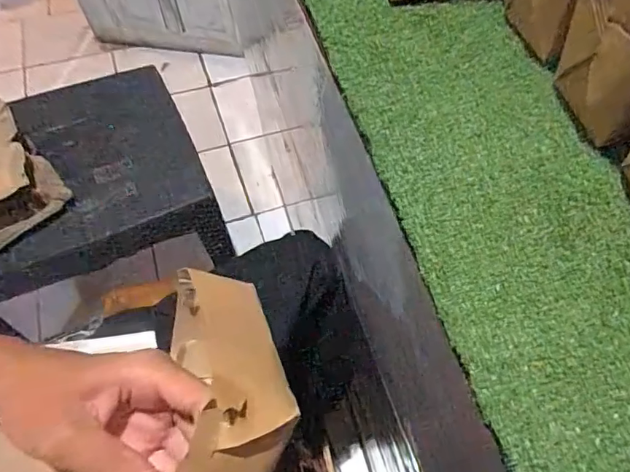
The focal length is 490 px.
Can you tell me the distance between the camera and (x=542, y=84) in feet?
1.11

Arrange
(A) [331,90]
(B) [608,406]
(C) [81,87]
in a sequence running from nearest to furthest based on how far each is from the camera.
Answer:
(B) [608,406] < (C) [81,87] < (A) [331,90]

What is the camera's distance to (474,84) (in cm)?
34.3

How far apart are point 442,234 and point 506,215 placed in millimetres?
42

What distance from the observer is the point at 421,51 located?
362mm

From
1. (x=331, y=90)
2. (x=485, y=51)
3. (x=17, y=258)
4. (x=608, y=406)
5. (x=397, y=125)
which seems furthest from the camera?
(x=331, y=90)

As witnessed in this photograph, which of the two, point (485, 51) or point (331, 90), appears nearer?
point (485, 51)

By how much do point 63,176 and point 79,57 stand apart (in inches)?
48.74

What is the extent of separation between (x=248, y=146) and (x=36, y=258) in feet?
2.95

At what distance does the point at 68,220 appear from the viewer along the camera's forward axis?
1.00 m

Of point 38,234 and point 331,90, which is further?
point 331,90

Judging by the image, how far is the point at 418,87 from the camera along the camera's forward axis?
0.34 meters

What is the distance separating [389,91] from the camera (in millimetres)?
342

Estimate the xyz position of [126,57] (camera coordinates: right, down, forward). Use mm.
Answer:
(-726, -706, 2081)

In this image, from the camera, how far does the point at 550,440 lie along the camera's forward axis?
0.22m

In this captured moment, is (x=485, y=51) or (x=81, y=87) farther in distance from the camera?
(x=81, y=87)

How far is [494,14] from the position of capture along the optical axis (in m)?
0.38

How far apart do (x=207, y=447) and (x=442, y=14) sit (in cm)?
34.6

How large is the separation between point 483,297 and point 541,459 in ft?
0.27

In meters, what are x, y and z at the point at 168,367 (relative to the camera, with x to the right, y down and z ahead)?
(-0.071, 0.066, 0.257)

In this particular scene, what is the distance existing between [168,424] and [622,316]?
25.2 cm

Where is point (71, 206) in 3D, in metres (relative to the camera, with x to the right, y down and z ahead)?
(-0.456, -0.056, 1.018)

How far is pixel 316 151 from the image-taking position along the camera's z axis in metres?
1.65
